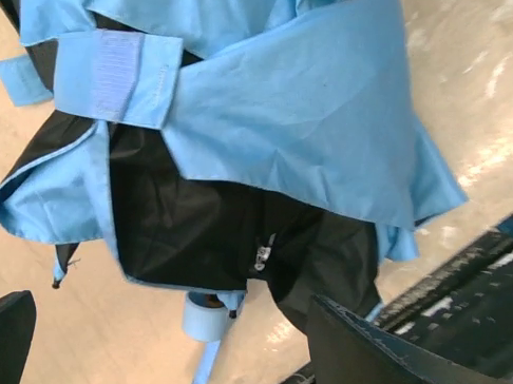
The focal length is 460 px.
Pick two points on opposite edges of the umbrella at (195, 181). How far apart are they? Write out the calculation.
True span: about 21.7 cm
Edge pixels: (2, 181), (455, 181)
Span in the image = 455 - 2 = 453 px
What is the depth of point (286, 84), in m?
0.158
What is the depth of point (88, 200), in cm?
18.5
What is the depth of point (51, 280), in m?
0.347
